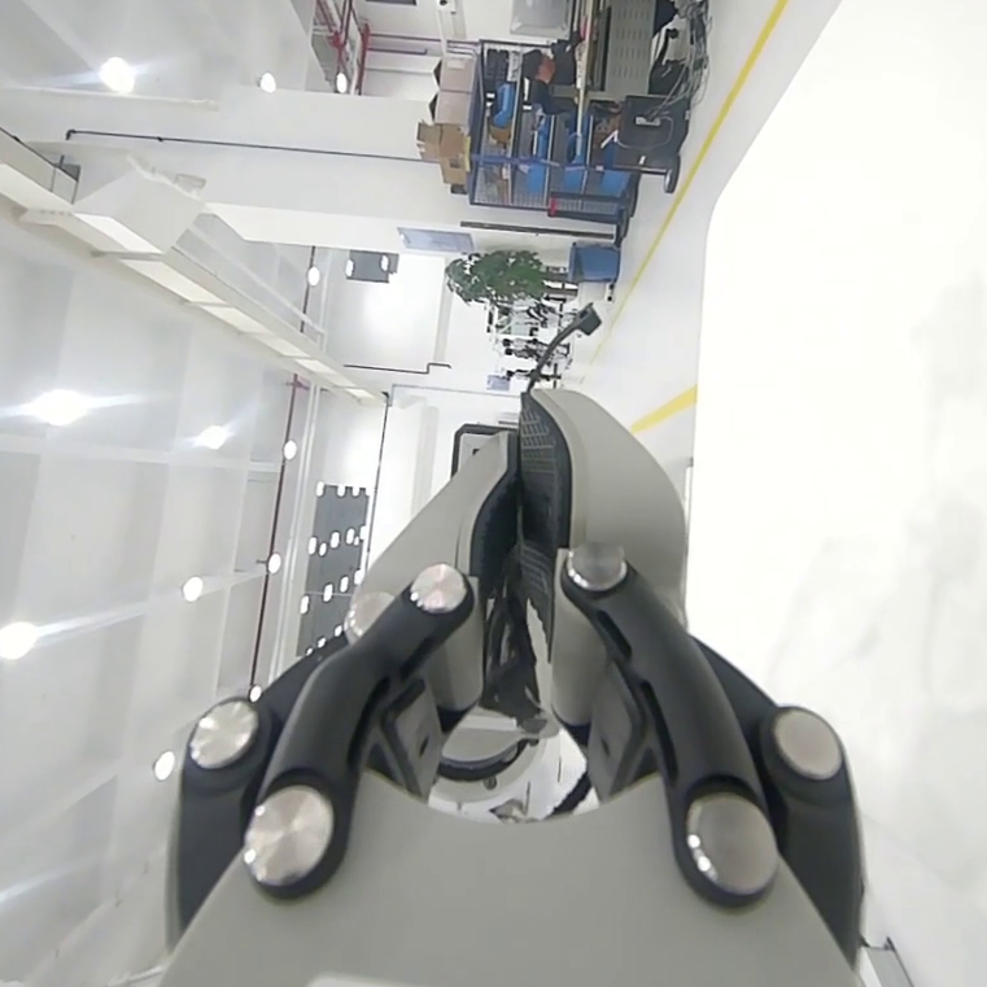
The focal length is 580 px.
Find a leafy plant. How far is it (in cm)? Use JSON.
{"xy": [514, 274], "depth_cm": 578.9}
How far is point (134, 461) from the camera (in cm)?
594.5
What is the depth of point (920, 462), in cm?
31.8
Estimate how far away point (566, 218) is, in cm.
520.6
